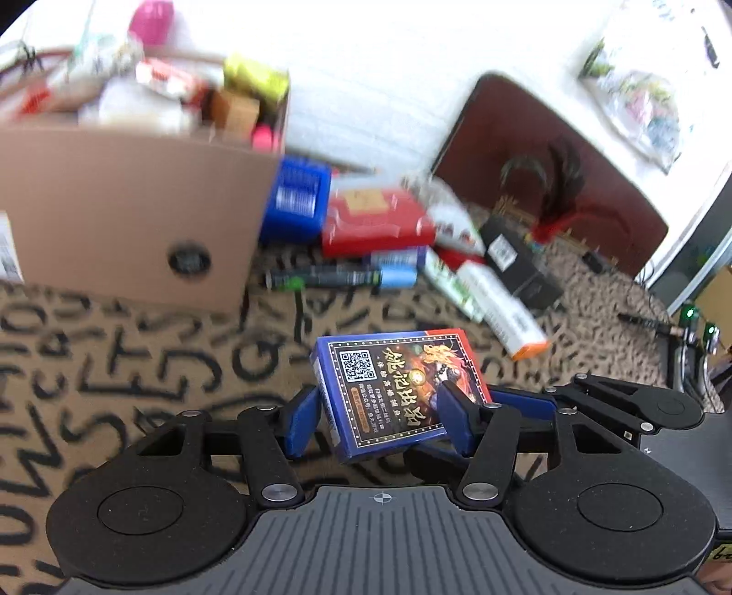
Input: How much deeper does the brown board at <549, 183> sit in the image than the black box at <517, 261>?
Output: Around 15.8 centimeters deeper.
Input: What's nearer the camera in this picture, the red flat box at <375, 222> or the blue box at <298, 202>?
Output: The nearer one is the blue box.
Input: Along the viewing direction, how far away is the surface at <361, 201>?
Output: Looks like 32.5 centimeters.
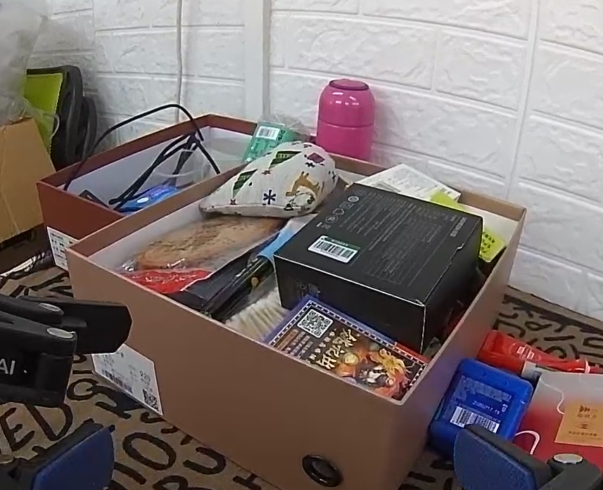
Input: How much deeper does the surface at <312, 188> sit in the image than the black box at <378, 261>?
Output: Around 13.9 centimeters deeper.
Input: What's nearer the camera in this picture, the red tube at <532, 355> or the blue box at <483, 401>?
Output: The nearer one is the blue box.
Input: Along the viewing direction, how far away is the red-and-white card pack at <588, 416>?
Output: Looks like 32.6 centimeters.
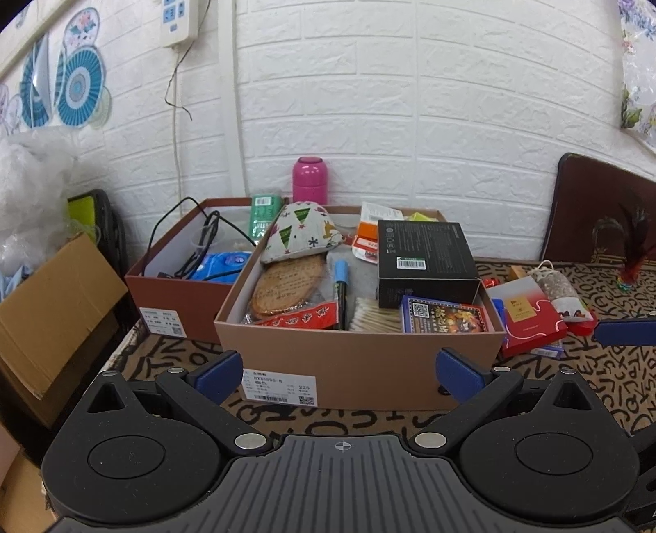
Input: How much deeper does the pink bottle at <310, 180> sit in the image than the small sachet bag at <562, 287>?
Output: Around 11.0 centimeters deeper.
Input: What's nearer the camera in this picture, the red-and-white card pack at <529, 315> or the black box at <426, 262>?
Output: The nearer one is the black box.
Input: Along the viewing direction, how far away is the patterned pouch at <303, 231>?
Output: Looks like 38.5 centimeters.
